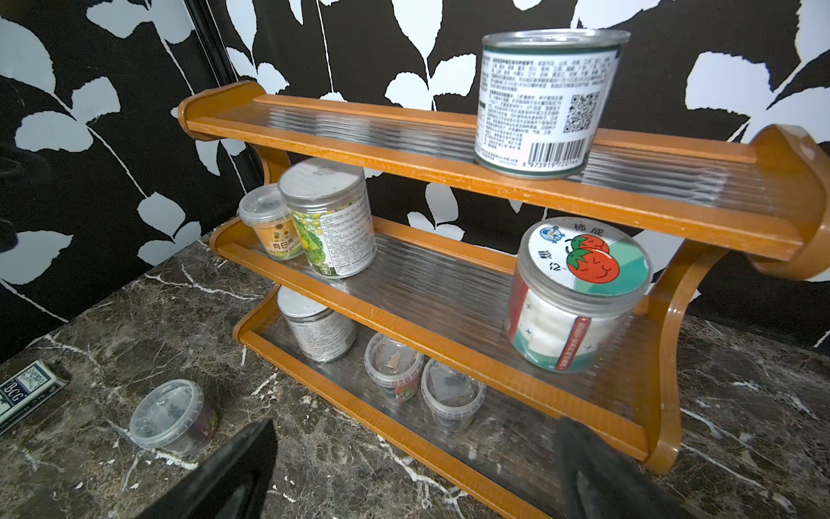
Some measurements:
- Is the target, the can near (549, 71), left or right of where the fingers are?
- right
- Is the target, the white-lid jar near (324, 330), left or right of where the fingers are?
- left
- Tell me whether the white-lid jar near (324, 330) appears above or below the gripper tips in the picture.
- above
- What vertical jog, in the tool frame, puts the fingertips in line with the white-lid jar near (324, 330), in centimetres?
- down 14.6 cm
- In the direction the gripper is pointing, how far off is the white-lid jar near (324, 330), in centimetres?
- 23.5 cm
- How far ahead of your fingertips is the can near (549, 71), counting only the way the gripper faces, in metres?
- 0.105 m
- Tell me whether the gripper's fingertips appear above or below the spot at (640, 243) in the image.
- below
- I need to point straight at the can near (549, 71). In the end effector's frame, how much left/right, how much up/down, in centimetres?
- right 6.6 cm / up 10.4 cm
